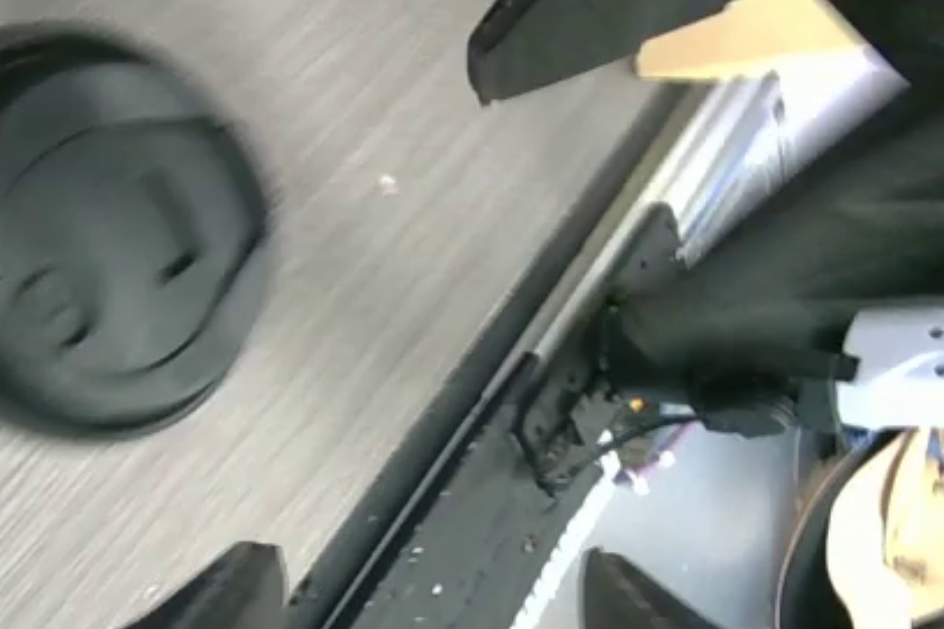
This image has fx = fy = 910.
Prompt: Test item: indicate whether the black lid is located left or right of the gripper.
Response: left

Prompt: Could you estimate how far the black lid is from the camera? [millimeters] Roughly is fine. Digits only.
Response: 176

